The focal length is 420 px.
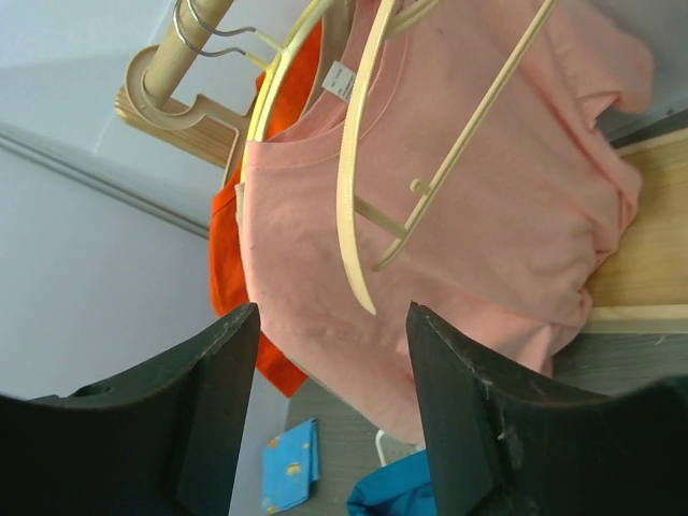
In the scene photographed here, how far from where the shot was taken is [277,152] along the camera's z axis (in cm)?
33.4

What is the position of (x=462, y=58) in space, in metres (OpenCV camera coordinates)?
(0.113, -0.185, 0.380)

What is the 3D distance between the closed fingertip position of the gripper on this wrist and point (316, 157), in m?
0.22

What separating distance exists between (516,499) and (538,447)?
0.058 ft

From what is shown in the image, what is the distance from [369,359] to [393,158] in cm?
19.0

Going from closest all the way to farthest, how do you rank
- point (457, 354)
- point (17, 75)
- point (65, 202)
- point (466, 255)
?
point (457, 354), point (466, 255), point (17, 75), point (65, 202)

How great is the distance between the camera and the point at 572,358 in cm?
55.4

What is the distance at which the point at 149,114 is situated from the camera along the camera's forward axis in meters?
0.41

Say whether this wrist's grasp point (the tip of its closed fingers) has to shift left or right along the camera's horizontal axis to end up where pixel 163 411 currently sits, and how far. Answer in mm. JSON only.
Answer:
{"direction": "left", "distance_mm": 27}

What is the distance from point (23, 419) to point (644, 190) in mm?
681

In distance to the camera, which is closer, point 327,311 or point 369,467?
point 327,311

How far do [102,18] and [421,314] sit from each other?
0.70m

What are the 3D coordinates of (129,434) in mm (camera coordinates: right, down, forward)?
(-29, 24, 58)

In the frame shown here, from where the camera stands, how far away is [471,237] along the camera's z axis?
0.40 meters

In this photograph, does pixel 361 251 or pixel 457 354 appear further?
pixel 361 251

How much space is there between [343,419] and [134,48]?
2.466 ft

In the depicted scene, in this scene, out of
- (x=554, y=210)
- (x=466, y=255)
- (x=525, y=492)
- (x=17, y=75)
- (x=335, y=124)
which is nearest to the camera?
(x=525, y=492)

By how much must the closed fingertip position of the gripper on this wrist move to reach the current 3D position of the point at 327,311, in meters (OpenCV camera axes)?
(-0.008, 0.026, 0.230)

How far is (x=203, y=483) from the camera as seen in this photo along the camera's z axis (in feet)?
0.29

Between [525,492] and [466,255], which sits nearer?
[525,492]

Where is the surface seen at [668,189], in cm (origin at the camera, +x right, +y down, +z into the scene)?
(42.3, -9.4, 53.5)

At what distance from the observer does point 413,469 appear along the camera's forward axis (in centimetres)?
51.0

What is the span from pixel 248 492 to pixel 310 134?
2.932 ft

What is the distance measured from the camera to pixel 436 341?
106 millimetres

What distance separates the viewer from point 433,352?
4.32 inches

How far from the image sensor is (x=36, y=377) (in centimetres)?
77.8

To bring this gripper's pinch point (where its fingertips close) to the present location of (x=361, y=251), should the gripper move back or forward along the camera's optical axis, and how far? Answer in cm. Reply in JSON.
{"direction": "forward", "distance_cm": 22.3}
